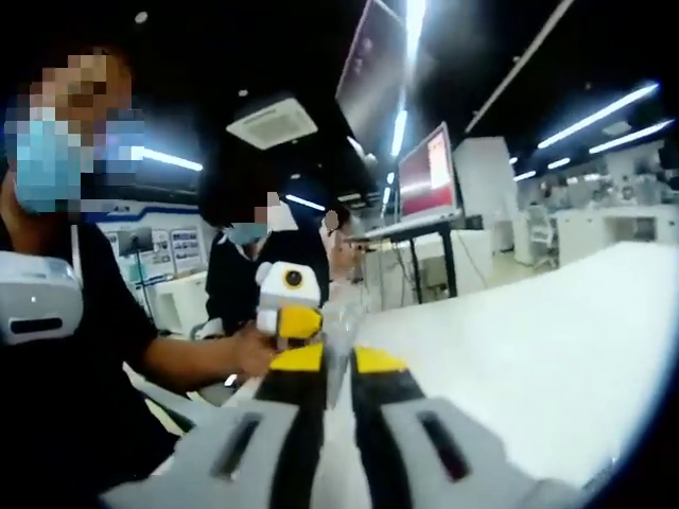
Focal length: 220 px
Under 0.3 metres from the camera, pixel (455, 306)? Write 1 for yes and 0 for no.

0

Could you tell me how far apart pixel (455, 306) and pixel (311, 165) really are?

About 4.80 metres apart.

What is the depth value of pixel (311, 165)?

Estimated at 4.68 metres.

